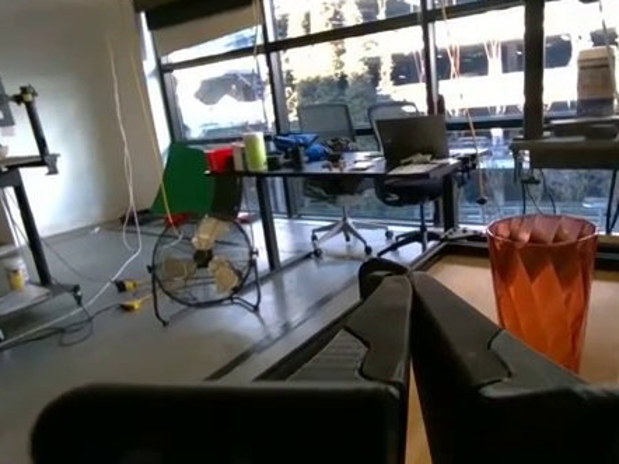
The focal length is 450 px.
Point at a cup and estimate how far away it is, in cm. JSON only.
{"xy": [542, 296], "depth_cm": 38.3}
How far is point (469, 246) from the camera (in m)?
0.83
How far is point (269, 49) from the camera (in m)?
4.44
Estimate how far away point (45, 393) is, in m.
2.38
